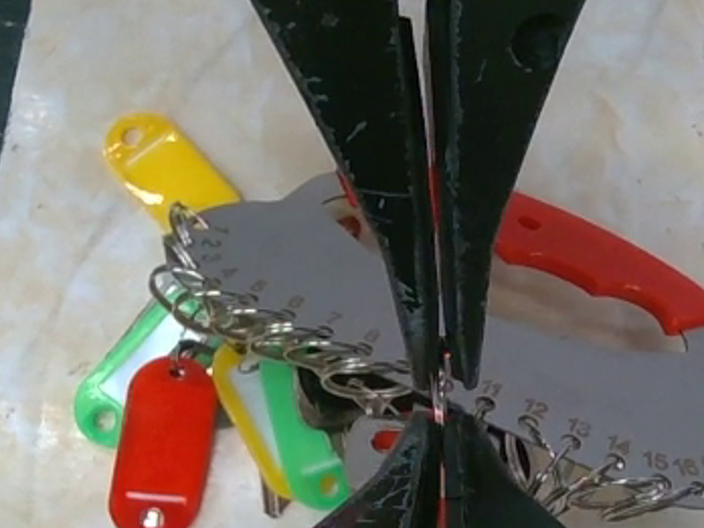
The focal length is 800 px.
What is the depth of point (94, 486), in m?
0.207
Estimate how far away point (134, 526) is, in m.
0.202
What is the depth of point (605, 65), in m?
0.259
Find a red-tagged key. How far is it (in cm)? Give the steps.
Location: (170, 411)
Edges: (120, 442), (208, 457)
Size in the image = sqrt((208 - 120)**2 + (457 - 442)**2) = 89 px
Physical size ~ 2.2 cm
Distance = focal length * physical size / size in the image = 800 * 2.2 / 89 = 19.8 cm
